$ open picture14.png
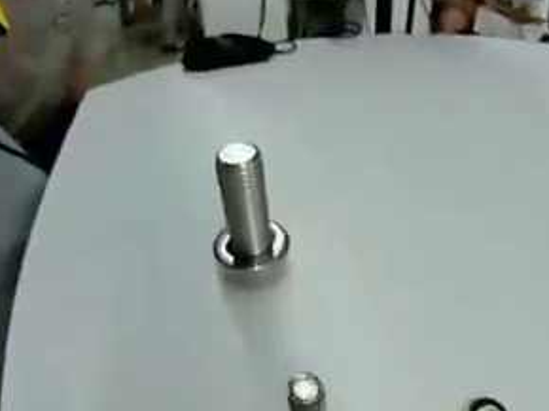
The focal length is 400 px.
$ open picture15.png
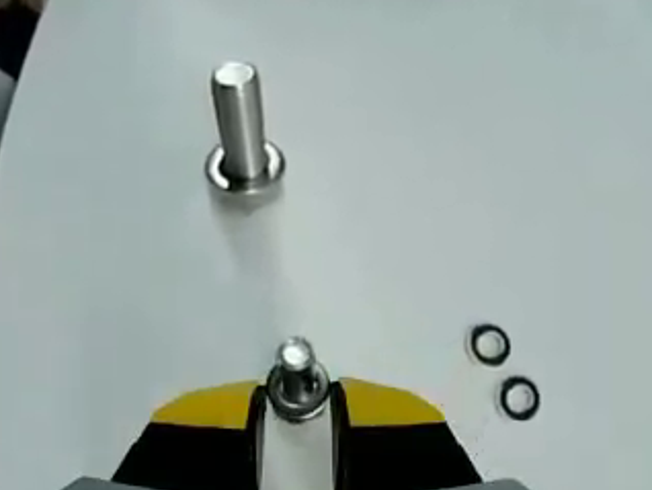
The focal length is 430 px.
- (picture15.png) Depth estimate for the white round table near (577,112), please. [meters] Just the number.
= 0.262
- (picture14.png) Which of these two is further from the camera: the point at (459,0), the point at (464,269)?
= point at (459,0)
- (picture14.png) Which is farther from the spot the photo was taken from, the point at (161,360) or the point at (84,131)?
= point at (84,131)
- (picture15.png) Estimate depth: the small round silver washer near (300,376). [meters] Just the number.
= 0.127
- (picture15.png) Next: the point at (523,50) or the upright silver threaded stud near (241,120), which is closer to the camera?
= upright silver threaded stud near (241,120)
